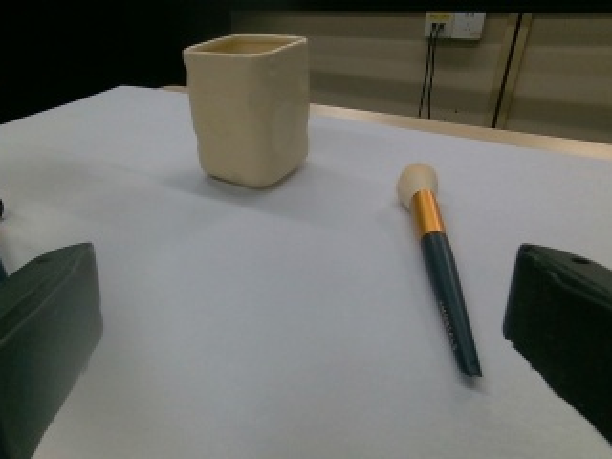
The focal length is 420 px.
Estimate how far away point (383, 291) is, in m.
0.238
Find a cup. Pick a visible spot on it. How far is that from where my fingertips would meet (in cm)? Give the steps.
Where the fingertips would meet: at (296, 253), depth: about 11.2 cm
Cup: at (247, 109), depth: about 30.8 cm
Ahead = object depth - fingertip depth = 30.8 - 11.2 = 19.6 cm
Right of the fingertips: about -2.0 cm
Down from the fingertips: about -9.4 cm
Distance = sqrt(ahead^2 + right^2 + down^2) = sqrt(19.6^2 + (-2.0)^2 + (-9.4)^2) = 21.8 cm
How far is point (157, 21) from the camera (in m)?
1.155
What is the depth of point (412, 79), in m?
1.426
